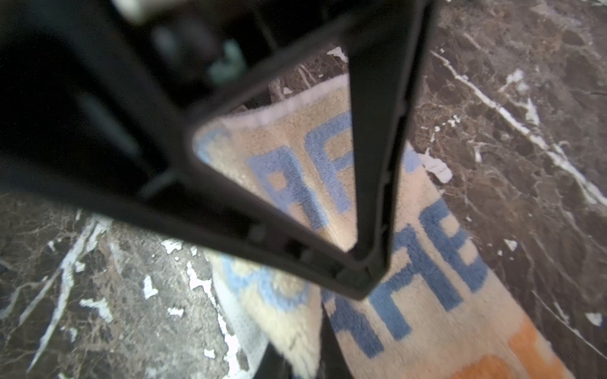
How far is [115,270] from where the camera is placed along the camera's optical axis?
0.12 m

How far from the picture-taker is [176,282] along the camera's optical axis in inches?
4.64

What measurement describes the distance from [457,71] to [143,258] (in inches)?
9.54

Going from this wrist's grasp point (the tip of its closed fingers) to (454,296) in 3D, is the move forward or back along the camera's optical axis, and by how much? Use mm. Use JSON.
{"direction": "forward", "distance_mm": 21}

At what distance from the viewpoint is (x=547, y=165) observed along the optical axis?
0.463 ft

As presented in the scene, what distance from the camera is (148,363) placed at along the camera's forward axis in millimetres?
108

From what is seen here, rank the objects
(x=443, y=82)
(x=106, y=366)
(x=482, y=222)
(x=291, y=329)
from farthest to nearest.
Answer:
(x=443, y=82), (x=482, y=222), (x=106, y=366), (x=291, y=329)

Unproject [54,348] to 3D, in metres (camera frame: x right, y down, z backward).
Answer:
(-0.127, 0.076, -0.109)

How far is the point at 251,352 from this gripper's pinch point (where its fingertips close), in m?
0.04

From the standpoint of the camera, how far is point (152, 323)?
113 millimetres

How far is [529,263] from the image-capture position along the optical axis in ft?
0.41

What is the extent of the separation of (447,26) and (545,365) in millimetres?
216

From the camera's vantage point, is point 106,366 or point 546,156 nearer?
point 106,366

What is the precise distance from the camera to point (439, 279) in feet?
0.38

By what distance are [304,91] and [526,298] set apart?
0.582 feet

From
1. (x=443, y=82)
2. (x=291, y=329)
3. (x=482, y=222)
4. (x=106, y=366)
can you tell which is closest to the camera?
(x=291, y=329)

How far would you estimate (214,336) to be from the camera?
0.366 feet

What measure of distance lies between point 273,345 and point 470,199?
0.14m

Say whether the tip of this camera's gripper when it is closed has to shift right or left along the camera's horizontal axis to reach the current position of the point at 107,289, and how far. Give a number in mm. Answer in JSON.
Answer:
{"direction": "left", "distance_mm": 106}

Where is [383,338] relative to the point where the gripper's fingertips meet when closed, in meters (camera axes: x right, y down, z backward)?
(0.041, 0.018, -0.010)

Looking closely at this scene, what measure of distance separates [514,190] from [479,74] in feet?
0.28

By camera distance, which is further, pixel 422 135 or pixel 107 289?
pixel 422 135

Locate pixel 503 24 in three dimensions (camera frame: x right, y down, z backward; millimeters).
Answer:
(164, -126, -173)

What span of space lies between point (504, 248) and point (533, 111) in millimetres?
99

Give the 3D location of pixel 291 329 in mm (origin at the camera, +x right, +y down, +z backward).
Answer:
(-3, 45, -73)

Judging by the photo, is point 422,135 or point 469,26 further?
point 469,26

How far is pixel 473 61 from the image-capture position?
16.2 cm
